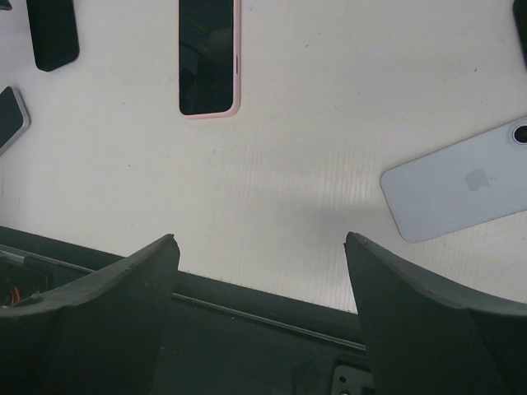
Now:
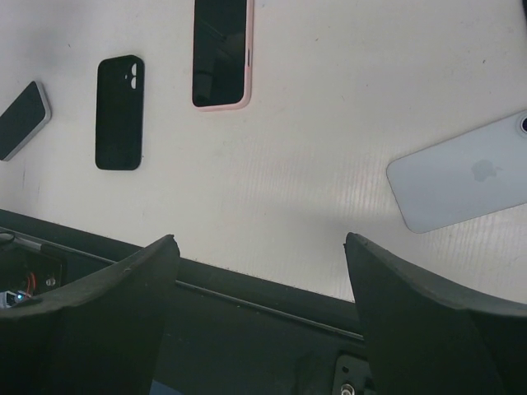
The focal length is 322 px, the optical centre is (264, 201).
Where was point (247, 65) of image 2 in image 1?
[236, 71]
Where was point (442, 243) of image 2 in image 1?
[436, 252]
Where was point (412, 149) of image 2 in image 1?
[405, 158]
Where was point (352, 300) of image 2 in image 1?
[349, 308]
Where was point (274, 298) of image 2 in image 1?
[269, 309]
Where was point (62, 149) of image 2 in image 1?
[43, 157]
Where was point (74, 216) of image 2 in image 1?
[58, 227]
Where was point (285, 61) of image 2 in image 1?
[275, 67]
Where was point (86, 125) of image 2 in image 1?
[68, 132]
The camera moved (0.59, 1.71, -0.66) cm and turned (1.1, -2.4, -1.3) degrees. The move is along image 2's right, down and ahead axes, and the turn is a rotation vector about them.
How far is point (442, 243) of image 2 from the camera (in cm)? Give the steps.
In image 1: (436, 252)
Lens distortion: small
With the camera's turn undone = (436, 252) rotated by (-1.1, 2.4, 1.3) degrees = (453, 264)
Shift in y = 264 - 243 = 21 px
Pixels from centre = 264 - 201 = 63 px
Depth = (focal length × move down - pixels from centre × move ahead) / shift = (322 × 1.71 - 63 × (-0.66)) / 21 = (550.62 - (-41.58)) / 21 = 592.2 / 21 = 28.2 cm
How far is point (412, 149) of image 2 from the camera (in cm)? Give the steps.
In image 1: (405, 158)
Lens distortion: small
With the camera's turn undone = (405, 158) rotated by (-1.1, 2.4, 1.3) degrees = (422, 167)
Shift in y = 167 - 149 = 18 px
Pixels from centre = 167 - 201 = -34 px
Depth = (focal length × move down - pixels from centre × move ahead) / shift = (322 × 1.71 - (-34) × (-0.66)) / 18 = (550.62 - 22.44) / 18 = 528.18 / 18 = 29.3 cm
